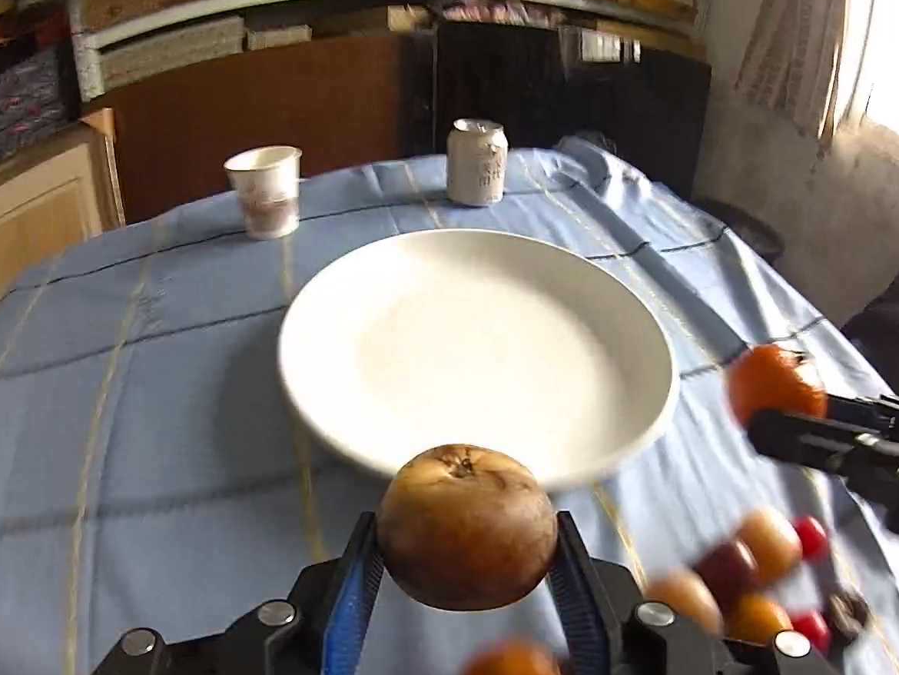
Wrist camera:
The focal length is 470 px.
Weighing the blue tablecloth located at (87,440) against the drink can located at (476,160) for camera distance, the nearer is the blue tablecloth.
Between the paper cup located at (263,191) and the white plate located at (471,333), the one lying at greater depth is the paper cup.
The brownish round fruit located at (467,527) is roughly 1.6 inches across.
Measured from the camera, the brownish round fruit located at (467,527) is 3.8 inches away.
